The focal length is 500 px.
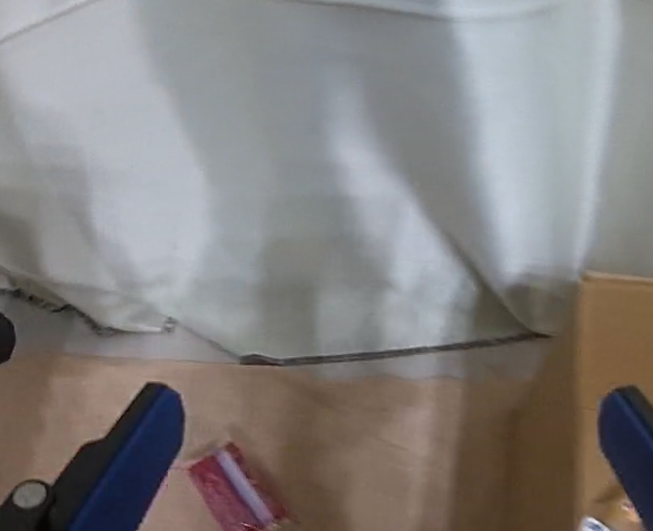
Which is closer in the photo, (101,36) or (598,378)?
(101,36)

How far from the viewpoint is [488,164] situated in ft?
0.905

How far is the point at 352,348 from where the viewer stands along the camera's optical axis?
1.388 feet

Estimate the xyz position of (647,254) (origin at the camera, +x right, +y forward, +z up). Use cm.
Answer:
(24.4, 32.4, 0.7)

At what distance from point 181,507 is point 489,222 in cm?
30.7

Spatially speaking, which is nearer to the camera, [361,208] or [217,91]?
[217,91]

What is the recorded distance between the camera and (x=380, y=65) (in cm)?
23.0

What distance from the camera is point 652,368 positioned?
0.278 m

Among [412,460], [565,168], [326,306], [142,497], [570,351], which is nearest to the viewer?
[142,497]

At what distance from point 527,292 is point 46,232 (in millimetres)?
384

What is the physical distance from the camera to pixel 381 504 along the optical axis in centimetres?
32.4

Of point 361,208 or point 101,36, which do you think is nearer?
point 101,36

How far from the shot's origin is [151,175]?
0.346 m

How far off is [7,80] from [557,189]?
1.217ft

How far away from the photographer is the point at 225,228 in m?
0.392

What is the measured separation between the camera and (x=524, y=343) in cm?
40.3

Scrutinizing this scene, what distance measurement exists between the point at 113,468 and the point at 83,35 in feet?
0.894

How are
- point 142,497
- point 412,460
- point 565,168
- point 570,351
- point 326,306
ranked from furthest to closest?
point 326,306
point 412,460
point 565,168
point 570,351
point 142,497

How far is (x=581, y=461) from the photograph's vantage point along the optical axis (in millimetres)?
178

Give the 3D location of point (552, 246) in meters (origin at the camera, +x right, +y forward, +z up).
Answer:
(0.165, 0.339, 0.013)

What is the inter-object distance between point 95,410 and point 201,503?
137 millimetres

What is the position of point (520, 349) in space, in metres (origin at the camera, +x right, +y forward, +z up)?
(0.164, 0.400, -0.073)

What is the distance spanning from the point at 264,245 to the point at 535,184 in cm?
21.7
